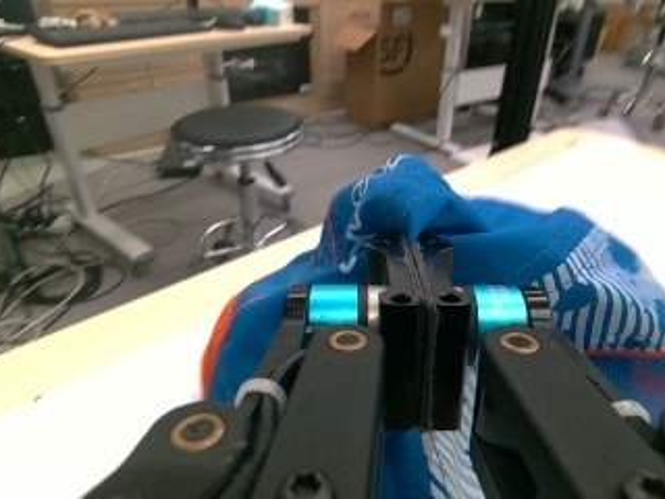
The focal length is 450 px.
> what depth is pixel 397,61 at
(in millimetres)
2376 millimetres
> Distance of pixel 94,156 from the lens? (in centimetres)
218.7 centimetres
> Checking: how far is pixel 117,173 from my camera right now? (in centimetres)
204.0 centimetres
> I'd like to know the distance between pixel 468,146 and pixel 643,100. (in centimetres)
143.3 centimetres
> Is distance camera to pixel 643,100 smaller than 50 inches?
no
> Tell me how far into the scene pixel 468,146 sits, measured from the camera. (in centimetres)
226.7 centimetres
